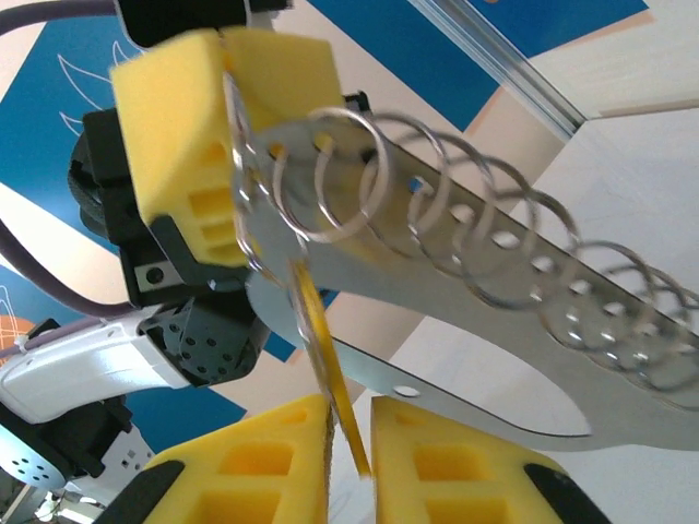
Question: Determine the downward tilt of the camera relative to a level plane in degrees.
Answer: 13

